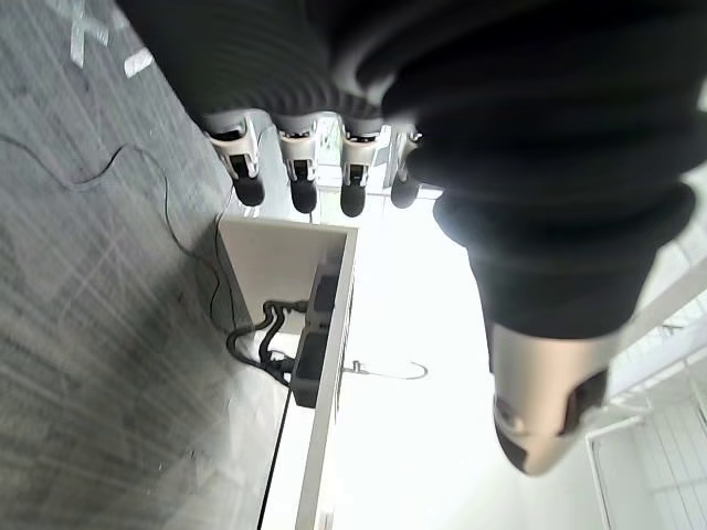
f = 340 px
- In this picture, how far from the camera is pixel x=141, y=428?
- 1220 millimetres.
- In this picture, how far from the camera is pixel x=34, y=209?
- 748 millimetres.
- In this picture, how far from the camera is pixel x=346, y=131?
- 119 millimetres.
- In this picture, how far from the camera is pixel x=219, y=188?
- 1559 millimetres.
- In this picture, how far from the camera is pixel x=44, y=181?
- 763 millimetres.
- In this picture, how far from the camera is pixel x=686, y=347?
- 1912 millimetres.
